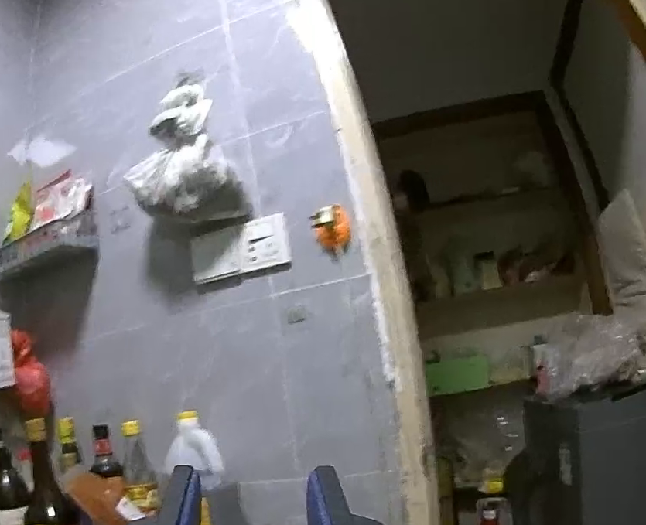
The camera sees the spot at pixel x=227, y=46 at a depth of 89.0 cm.
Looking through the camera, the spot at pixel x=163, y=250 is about 82.7 cm away.
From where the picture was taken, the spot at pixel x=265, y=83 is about 84.7 cm away.
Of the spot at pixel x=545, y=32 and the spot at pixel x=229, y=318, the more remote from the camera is the spot at pixel x=545, y=32.
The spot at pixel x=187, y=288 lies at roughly 79.7 cm from the camera.
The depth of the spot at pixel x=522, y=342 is 185.4 cm.
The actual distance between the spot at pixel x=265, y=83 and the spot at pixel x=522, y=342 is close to 151.6 cm.
